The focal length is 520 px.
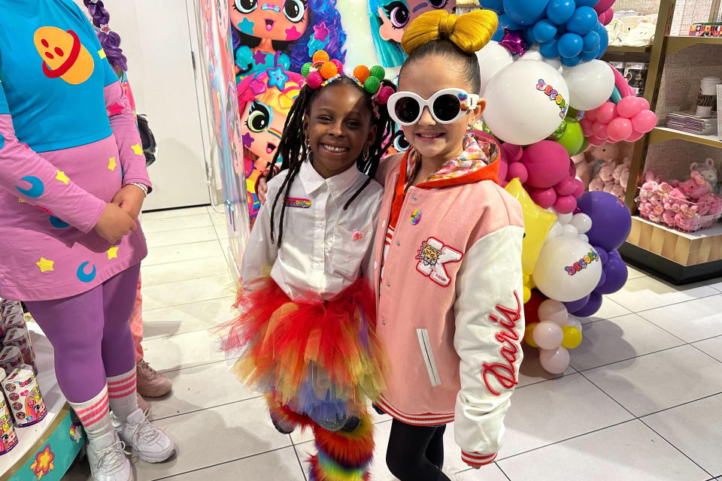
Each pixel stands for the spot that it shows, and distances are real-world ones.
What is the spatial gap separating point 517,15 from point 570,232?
83 cm

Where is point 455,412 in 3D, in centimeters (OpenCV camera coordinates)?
(19, 34, 103)

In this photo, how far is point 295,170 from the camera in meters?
1.22

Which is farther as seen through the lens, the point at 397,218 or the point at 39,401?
the point at 39,401

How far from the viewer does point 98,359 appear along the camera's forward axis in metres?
1.49

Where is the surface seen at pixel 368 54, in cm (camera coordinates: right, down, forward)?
(4, -97, 274)

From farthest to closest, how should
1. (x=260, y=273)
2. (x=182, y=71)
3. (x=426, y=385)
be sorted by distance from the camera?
1. (x=182, y=71)
2. (x=260, y=273)
3. (x=426, y=385)

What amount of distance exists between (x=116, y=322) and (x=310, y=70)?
0.96m

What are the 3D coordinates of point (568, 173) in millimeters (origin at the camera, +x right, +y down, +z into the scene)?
(777, -249, 1967)

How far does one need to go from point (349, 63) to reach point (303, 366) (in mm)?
2018

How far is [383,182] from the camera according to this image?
1267 mm

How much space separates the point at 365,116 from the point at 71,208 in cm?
72

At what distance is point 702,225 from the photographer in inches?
116

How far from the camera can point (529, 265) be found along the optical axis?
1968 millimetres

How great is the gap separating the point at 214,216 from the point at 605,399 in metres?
3.14

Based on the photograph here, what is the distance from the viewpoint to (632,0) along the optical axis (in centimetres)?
336

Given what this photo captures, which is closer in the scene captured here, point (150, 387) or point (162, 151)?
point (150, 387)

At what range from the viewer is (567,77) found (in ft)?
6.19

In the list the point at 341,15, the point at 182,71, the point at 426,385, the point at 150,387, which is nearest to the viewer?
the point at 426,385

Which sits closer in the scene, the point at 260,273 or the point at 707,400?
the point at 260,273

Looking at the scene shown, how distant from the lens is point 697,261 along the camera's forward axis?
294 centimetres

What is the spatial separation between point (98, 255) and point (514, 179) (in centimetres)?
139

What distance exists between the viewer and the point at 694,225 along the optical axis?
2.89 m
